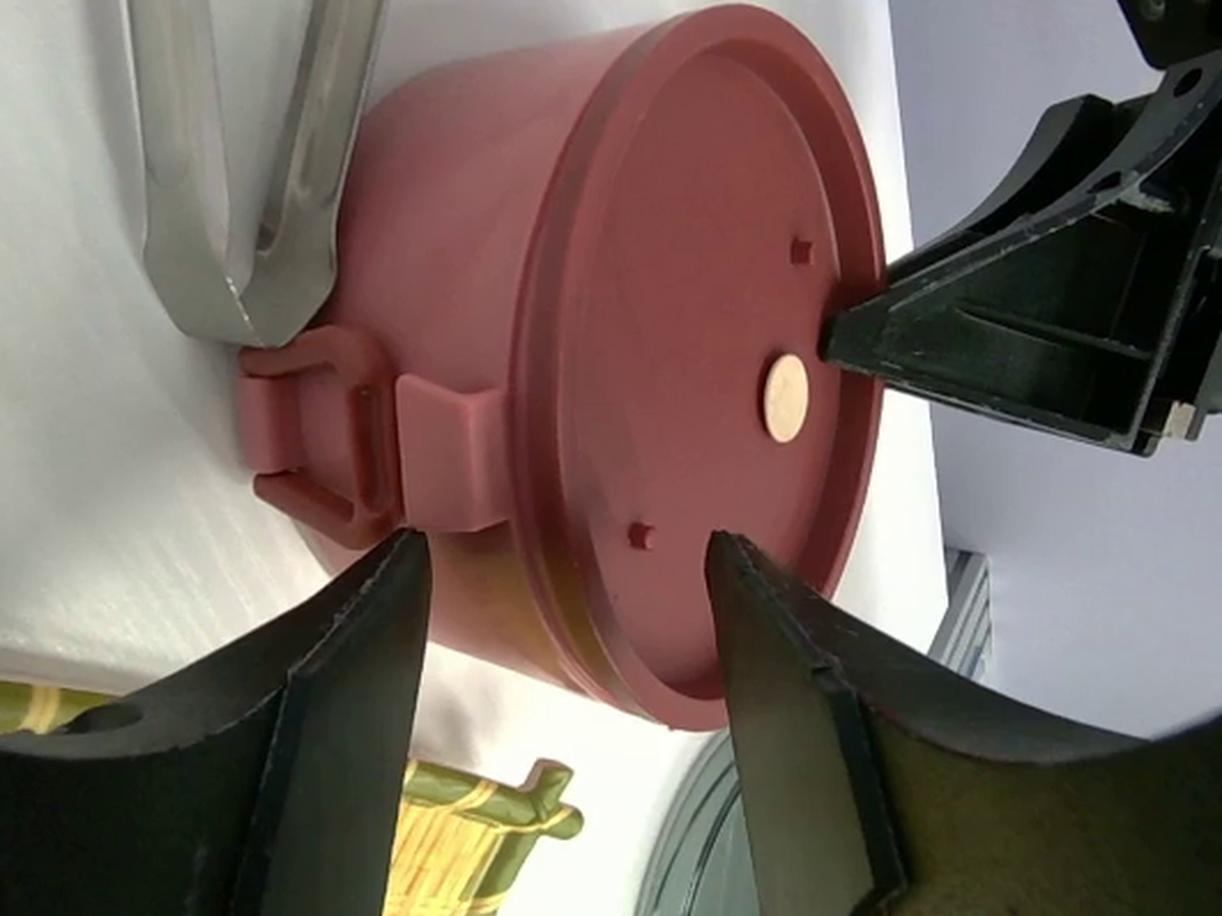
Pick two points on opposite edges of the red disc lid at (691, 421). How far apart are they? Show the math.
True size ≈ 13.1 cm
Edge pixels: (652, 715), (748, 8)
Apparent size = √((748 - 652)² + (715 - 8)²) = 713 px
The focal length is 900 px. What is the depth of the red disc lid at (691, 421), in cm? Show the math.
Depth = focal length × true size / apparent size = 900 × 13.1 / 713 = 16.5 cm
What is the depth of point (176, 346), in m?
0.16
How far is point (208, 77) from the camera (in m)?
0.15
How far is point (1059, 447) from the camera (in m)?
0.56
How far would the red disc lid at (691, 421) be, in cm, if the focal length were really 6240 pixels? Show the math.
Depth = focal length × true size / apparent size = 6240 × 13.1 / 713 = 114.6 cm
